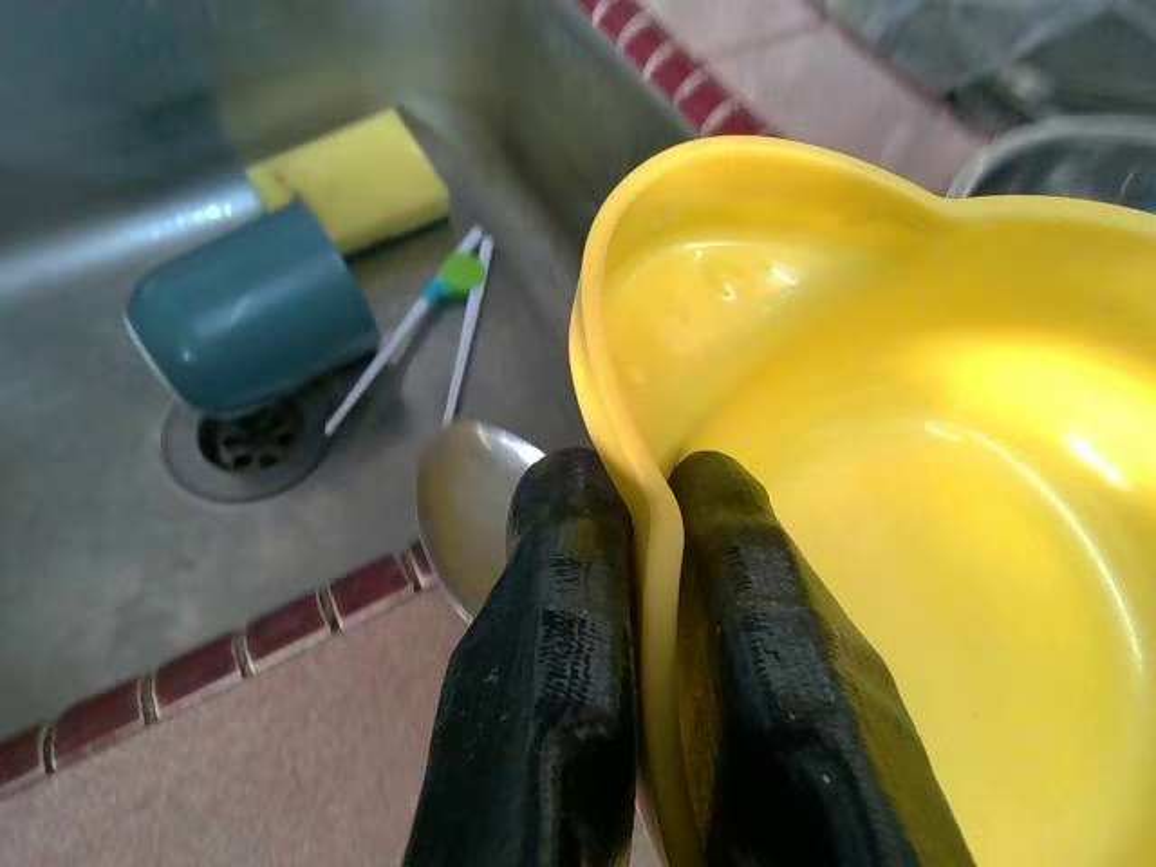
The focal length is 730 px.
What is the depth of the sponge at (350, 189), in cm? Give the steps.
True size ≈ 6.5 cm
Opposite edges: (328, 136), (373, 244)
Size in pixels = √((373 − 328)² + (244 − 136)²) = 117 px
Distance = focal length × true size / size in pixels = 730 × 6.5 / 117 = 40.6 cm
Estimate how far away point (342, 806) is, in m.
0.146
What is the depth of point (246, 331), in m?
0.317
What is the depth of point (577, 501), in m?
0.078
